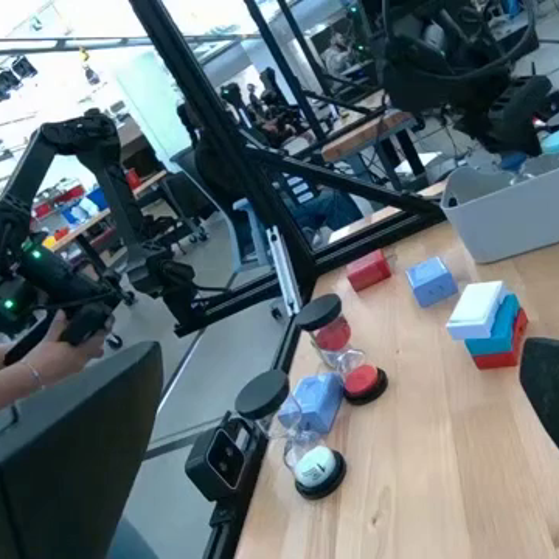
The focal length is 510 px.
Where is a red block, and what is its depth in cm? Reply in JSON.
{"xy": [370, 270], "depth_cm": 69.2}
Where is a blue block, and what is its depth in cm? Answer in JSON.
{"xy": [429, 277], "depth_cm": 56.9}
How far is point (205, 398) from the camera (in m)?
2.468
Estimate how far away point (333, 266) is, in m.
0.826
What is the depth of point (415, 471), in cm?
37.2
